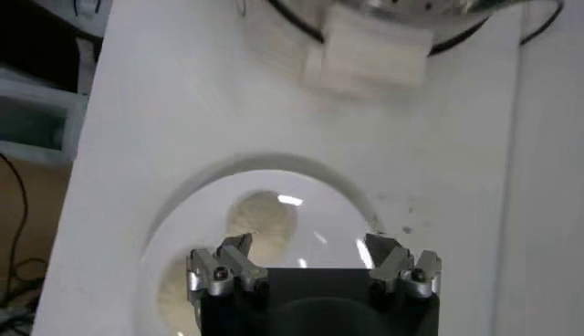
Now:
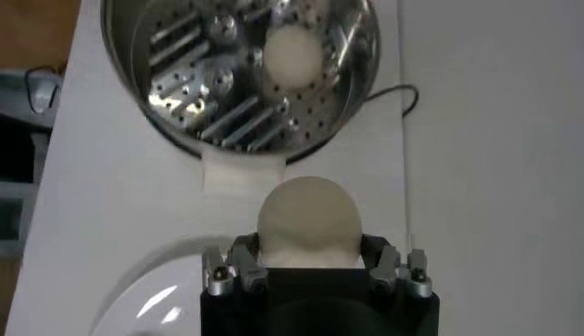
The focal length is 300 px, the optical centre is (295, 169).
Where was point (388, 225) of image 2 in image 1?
[487, 170]
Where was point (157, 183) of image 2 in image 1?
[227, 83]
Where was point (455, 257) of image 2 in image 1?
[561, 219]
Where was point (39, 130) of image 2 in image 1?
[86, 36]
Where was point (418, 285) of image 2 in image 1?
on the gripper
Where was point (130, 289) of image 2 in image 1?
[192, 197]
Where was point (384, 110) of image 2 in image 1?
[502, 31]
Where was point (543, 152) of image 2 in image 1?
out of view
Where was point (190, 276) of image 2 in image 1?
[259, 193]
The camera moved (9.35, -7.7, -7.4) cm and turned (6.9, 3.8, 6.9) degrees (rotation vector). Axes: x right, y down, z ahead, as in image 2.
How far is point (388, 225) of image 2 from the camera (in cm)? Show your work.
Match in image 1: (487, 170)
Lens distortion: small
With the camera's turn undone = (487, 170) rotated by (-6.9, -3.8, -6.9) degrees = (462, 184)
Shift in x = 462 - 388 = 74 px
Pixels from centre = 462 - 295 = 167 px
Depth = (focal length * move right - pixels from centre * move ahead) / shift = (300 * 9.35 - 167 * (-7.4)) / 74 = (2805 - (-1235.8)) / 74 = 4040.8 / 74 = 54.6 cm
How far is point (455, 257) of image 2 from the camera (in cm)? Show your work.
Match in image 1: (561, 219)
Lens distortion: small
With the camera's turn undone = (561, 219) rotated by (-6.9, -3.8, -6.9) degrees = (538, 223)
Shift in x = 538 - 455 = 83 px
Pixels from centre = 538 - 295 = 243 px
Depth = (focal length * move right - pixels from centre * move ahead) / shift = (300 * 9.35 - 243 * (-7.4)) / 83 = (2805 - (-1798.2)) / 83 = 4603.2 / 83 = 55.5 cm
